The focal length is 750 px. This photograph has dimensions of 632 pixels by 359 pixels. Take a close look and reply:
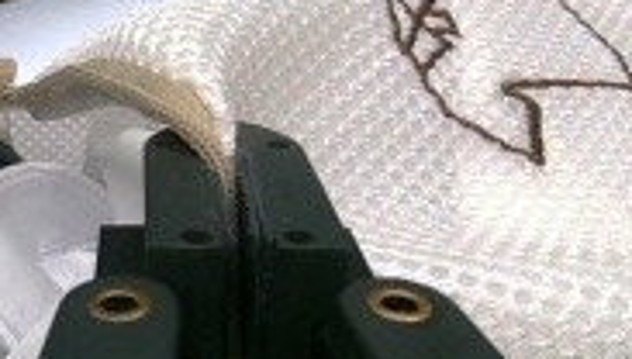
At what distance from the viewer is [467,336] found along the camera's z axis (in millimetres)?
72

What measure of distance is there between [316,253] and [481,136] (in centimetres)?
12.8

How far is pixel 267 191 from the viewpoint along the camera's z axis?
3.67 inches

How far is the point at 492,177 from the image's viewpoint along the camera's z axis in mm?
198

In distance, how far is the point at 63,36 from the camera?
15.10 inches

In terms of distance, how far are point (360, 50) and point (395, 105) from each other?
0.052 ft

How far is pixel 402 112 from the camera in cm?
19.2

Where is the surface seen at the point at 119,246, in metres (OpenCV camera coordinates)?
(-0.024, 0.008, 0.089)

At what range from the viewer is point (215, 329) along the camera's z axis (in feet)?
0.269

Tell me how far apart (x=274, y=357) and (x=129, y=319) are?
0.80 inches

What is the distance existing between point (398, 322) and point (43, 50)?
342 mm

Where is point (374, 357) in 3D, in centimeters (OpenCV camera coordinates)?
(0.5, 1.5, 6.7)

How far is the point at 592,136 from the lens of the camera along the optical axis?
0.217 meters

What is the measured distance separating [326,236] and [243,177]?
0.062ft

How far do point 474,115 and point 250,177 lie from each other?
0.116 meters

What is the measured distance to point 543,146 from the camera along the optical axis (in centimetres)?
20.9

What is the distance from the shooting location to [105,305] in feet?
0.235

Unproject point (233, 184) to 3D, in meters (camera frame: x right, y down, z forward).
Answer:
(-0.011, 0.001, 0.103)
